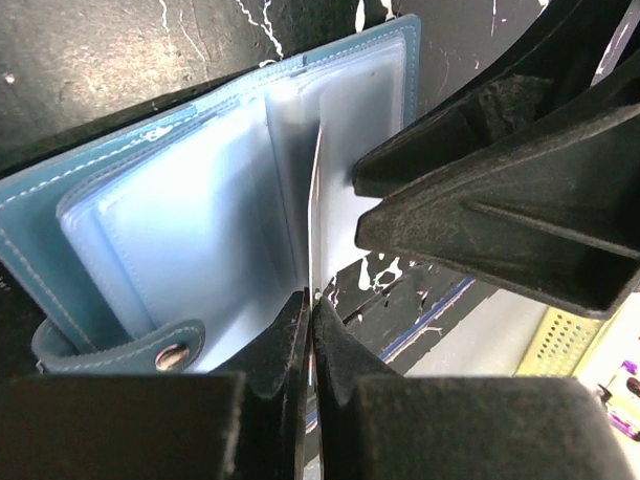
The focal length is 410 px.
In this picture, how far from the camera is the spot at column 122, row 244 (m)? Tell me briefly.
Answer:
0.104 meters from the camera.
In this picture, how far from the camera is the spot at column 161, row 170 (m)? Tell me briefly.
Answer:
0.106 meters from the camera.
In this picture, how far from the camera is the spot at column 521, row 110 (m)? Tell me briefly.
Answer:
0.148 meters from the camera.
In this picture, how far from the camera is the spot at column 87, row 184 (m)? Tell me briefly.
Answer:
0.097 meters from the camera.
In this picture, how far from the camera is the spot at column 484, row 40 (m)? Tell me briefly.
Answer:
0.206 meters from the camera.
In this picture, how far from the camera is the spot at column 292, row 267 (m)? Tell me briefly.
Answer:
0.167 meters from the camera.
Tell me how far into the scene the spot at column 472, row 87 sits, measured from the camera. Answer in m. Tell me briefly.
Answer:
Looks like 0.149 meters.
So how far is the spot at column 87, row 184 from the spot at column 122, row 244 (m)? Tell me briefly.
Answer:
Straight line: 0.017 meters.
